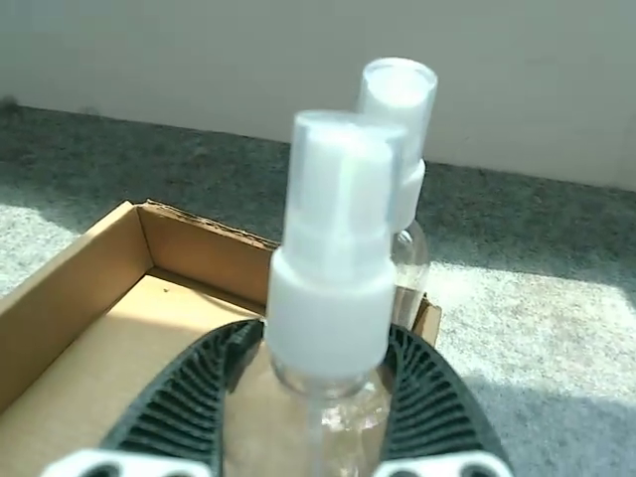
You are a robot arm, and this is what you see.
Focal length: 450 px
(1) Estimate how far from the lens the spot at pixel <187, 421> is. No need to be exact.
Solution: Looks like 84 mm.
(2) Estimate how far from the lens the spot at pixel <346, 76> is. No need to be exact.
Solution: Looks like 309 mm.
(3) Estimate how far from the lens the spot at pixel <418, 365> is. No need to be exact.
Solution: Looks like 98 mm.
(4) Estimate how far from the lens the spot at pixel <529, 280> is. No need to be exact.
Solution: Looks like 261 mm.
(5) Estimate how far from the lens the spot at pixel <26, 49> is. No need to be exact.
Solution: Looks like 316 mm.
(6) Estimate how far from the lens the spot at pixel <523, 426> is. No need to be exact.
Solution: Looks like 194 mm.
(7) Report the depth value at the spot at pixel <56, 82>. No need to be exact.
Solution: The camera is 331 mm from the spot at pixel <56, 82>.
